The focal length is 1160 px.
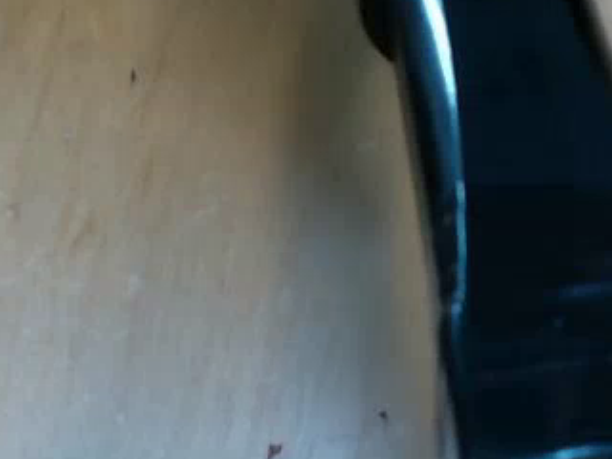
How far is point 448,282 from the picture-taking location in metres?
0.09

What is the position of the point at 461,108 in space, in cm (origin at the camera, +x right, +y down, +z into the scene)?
(1.4, -1.1, 10.3)

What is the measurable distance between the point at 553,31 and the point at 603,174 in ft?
0.06

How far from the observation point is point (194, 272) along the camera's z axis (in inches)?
10.20

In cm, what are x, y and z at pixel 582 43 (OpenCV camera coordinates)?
(2.5, -1.7, 10.6)

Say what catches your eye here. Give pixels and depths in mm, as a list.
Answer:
- holder [580,247]: 91 mm

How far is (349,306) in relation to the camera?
0.25 metres

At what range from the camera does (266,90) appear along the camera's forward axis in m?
0.28

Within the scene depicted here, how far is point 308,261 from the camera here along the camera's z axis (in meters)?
0.26

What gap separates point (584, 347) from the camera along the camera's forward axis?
0.281 feet

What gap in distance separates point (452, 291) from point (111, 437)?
0.17 metres

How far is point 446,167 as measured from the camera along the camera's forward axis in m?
0.10

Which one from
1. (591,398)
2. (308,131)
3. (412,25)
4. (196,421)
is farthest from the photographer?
(308,131)

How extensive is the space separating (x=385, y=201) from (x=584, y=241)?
169mm

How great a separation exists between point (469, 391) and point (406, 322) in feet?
0.53

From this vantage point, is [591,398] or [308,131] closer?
[591,398]

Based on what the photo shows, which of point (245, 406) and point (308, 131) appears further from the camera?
point (308, 131)

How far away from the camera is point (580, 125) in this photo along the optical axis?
99mm
